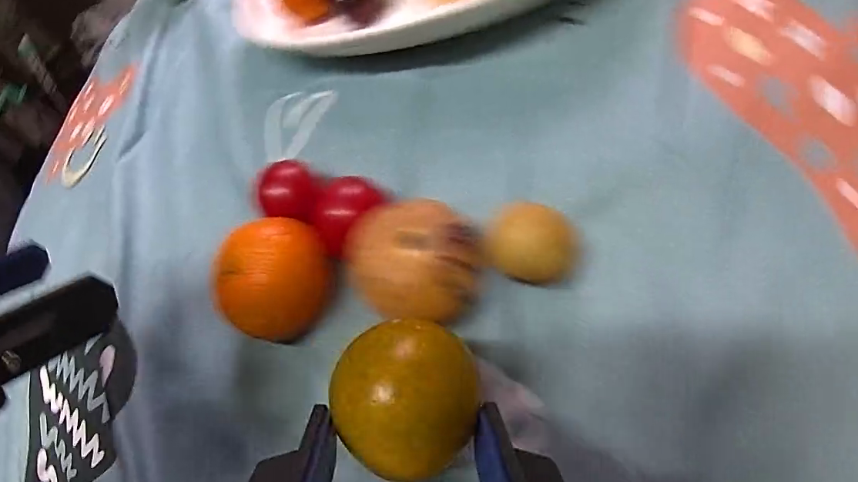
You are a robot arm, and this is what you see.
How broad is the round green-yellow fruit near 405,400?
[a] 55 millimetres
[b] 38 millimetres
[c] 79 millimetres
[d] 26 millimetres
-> [b] 38 millimetres
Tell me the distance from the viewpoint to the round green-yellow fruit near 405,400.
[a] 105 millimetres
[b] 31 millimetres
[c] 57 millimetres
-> [a] 105 millimetres
